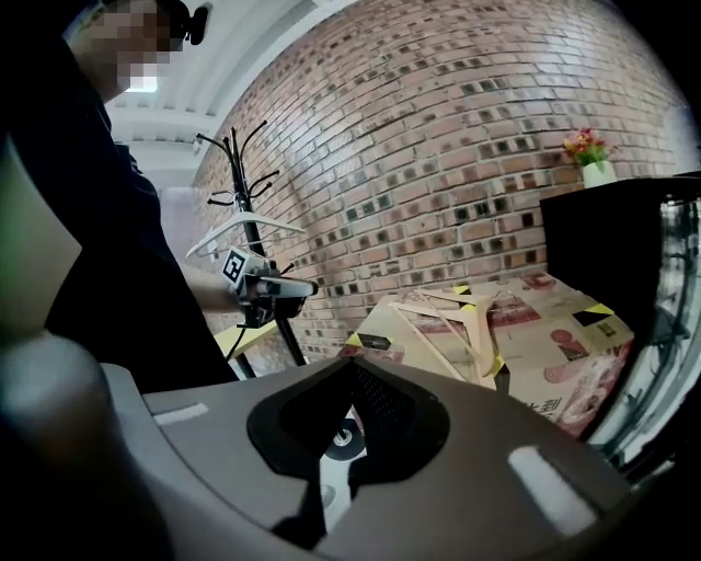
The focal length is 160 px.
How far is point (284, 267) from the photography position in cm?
91.4

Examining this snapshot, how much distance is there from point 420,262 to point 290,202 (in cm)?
67.0

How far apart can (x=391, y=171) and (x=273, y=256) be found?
2.582 ft

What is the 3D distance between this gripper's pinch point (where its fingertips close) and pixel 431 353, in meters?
0.242

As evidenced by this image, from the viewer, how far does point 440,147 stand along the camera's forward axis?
0.422 metres

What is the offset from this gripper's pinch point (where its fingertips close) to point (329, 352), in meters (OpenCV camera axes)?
(-0.141, 0.405, 0.842)

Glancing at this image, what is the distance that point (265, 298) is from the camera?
0.291m

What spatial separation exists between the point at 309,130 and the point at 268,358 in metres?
1.792

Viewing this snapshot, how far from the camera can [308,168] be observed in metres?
0.664

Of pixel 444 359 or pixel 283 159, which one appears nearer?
pixel 444 359

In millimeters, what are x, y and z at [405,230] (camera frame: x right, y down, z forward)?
(186, -165, 564)

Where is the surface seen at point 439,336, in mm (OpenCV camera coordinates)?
(180, 125, 311)

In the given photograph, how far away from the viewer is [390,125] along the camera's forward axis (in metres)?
0.465

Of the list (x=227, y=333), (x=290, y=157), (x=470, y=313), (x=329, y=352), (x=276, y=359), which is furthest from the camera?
(x=276, y=359)

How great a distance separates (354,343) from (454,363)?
226 mm

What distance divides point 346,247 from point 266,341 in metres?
1.188

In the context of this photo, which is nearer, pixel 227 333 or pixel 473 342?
pixel 473 342

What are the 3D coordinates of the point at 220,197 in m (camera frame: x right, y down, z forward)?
(-1.116, -0.666, 1.092)

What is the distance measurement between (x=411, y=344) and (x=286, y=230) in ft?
2.612

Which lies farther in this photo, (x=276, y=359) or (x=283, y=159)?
(x=276, y=359)

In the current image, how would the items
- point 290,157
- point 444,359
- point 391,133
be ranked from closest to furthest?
1. point 444,359
2. point 391,133
3. point 290,157

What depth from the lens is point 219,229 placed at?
1.559 feet

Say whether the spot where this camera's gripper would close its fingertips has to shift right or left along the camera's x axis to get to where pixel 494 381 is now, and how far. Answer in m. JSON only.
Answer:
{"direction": "right", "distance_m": 0.211}

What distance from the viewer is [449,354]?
0.831ft

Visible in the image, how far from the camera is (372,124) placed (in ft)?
1.601

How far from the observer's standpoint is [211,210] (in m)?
1.224

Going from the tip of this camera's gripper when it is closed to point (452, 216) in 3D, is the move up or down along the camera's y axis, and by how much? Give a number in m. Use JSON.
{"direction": "up", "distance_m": 0.251}
